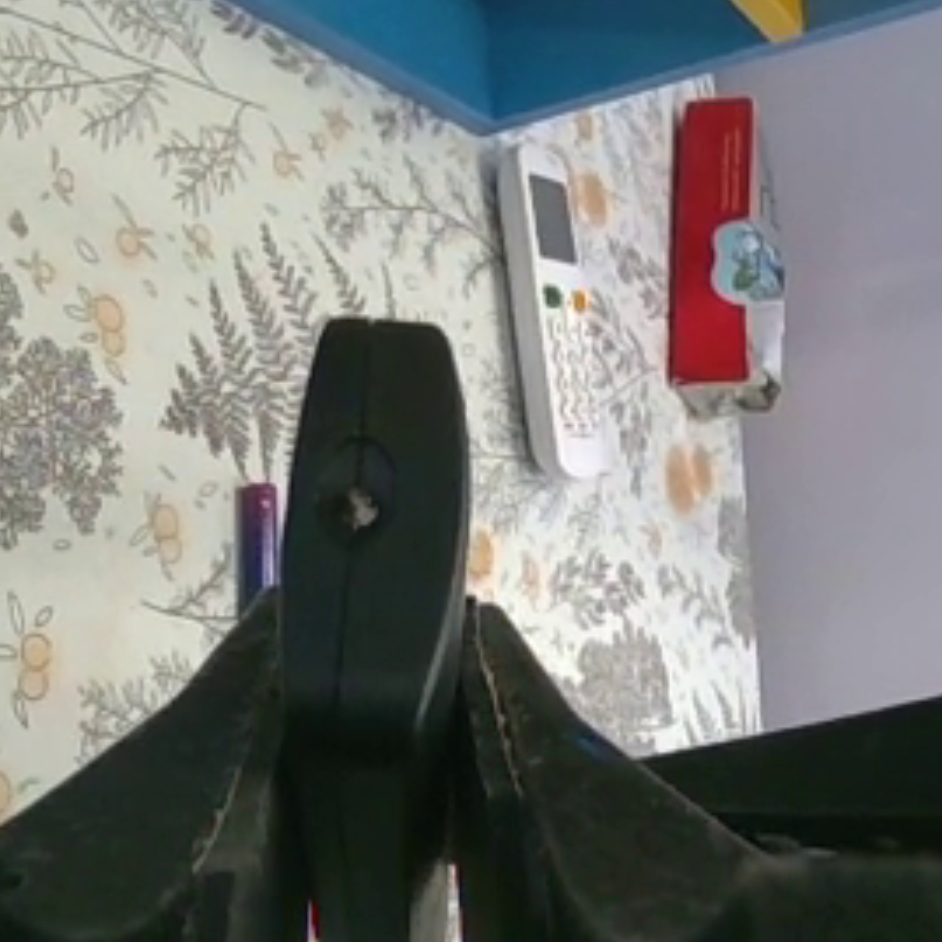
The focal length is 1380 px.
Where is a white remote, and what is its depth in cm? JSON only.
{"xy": [551, 299], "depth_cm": 57.9}
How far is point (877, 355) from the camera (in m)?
0.86
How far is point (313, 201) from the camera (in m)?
0.47
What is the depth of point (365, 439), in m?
0.10
